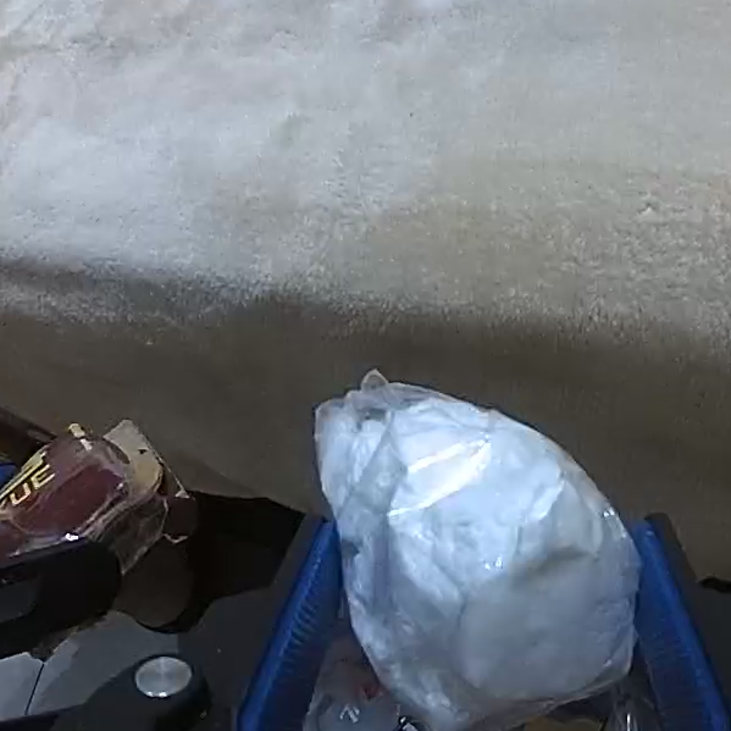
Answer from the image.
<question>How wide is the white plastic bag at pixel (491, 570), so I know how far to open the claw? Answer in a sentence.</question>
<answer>The white plastic bag at pixel (491, 570) is roughly 1.5 inches across.</answer>
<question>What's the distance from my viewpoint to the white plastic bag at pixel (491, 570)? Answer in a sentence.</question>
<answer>The z-distance from the camera to the white plastic bag at pixel (491, 570) is 3.6 inches.</answer>
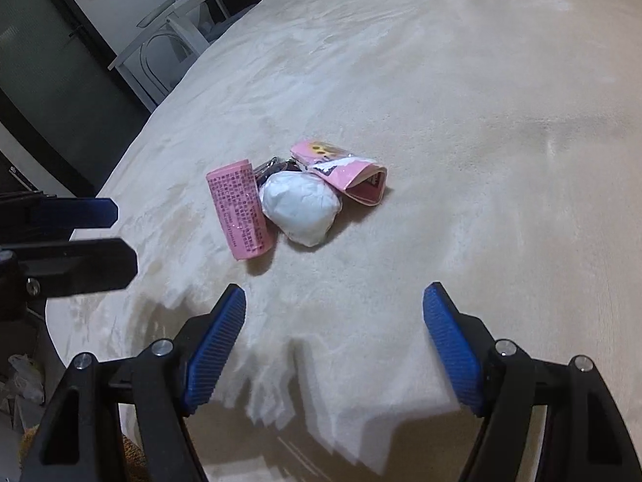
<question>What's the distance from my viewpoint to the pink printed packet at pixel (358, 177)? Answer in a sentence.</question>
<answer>The z-distance from the camera to the pink printed packet at pixel (358, 177) is 6.8 inches.</answer>
